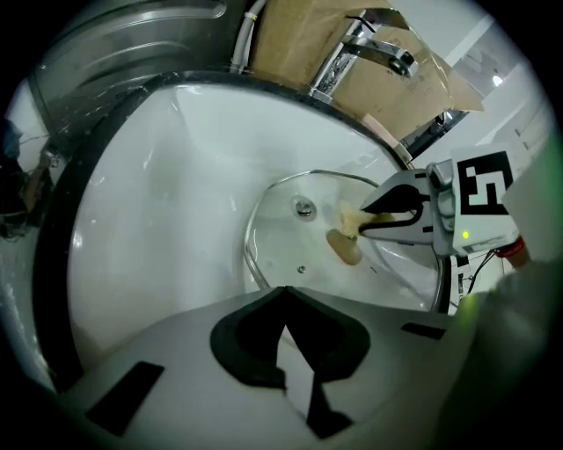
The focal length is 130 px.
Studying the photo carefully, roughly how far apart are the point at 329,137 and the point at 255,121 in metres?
0.13

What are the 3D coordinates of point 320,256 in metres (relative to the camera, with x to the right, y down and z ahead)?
(0.060, 0.051, 0.197)

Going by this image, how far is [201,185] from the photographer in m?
0.14

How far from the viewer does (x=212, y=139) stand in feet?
0.50

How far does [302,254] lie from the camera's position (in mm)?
189

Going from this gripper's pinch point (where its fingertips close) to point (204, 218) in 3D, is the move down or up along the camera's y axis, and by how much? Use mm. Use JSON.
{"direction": "up", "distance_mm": 59}

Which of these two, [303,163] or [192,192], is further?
[303,163]

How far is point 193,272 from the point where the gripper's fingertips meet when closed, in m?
0.08

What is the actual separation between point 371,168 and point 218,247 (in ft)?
1.18

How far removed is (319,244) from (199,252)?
0.571 ft

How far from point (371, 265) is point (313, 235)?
4.66 inches

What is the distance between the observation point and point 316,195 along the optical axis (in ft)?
0.92

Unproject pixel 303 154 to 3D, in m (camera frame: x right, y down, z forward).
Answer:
(0.041, -0.128, 0.226)

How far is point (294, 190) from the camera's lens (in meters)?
0.26

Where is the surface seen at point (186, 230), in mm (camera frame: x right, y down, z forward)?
(-80, 6, 98)

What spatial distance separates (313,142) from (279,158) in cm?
6.7

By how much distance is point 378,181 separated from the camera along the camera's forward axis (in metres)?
0.27

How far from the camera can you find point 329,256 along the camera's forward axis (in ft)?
0.66

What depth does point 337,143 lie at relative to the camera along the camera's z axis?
0.22 metres

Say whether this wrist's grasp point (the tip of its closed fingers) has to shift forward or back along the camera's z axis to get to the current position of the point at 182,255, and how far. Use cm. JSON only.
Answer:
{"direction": "back", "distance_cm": 2.4}

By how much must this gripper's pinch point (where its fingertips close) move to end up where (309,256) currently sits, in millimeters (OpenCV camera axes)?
(32, -5, 81)

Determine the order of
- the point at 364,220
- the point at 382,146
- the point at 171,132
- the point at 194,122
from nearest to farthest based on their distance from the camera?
1. the point at 171,132
2. the point at 194,122
3. the point at 364,220
4. the point at 382,146

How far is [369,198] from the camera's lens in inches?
6.89

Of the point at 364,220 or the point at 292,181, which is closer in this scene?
the point at 364,220

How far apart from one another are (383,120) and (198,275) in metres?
0.53

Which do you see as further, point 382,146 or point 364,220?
point 382,146

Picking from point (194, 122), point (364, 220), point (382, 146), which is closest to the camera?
point (194, 122)
